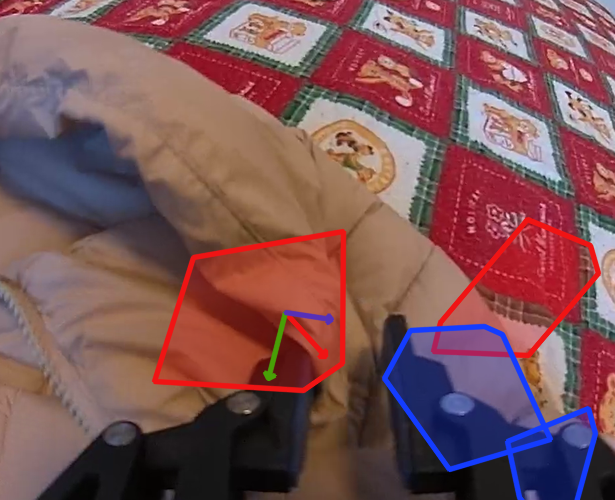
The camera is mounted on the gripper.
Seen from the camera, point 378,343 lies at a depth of 5.0 in.
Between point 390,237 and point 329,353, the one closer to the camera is point 329,353.
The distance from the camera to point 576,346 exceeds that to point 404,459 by 4.0 in.
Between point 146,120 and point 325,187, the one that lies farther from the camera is point 325,187.
